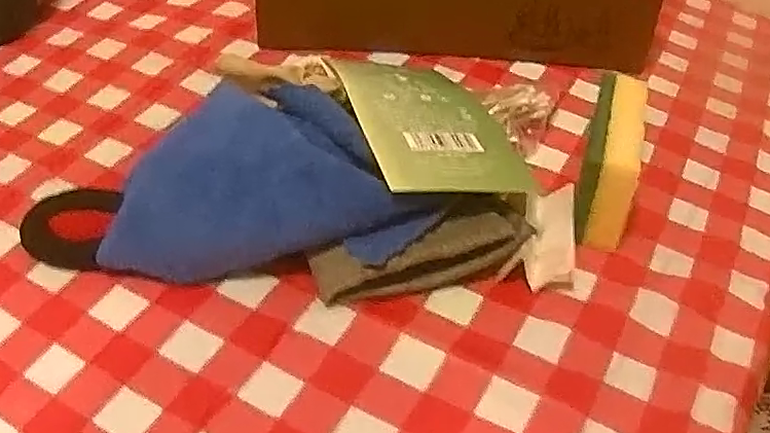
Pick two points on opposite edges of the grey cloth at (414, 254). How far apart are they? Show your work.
Real span: about 12.7 cm
Opposite edges: (317, 283), (525, 222)
Span in the image = sqrt((525 - 317)^2 + (283 - 222)^2) = 217 px
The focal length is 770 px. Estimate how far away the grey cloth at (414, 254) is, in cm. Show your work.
Distance = focal length * real span / span in the image = 770 * 12.7 / 217 = 45.1 cm
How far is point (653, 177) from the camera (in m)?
0.529
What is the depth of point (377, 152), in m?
0.442
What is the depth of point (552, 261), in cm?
44.4
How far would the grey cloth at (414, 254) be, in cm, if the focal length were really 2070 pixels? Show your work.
Distance = focal length * real span / span in the image = 2070 * 12.7 / 217 = 121.1 cm
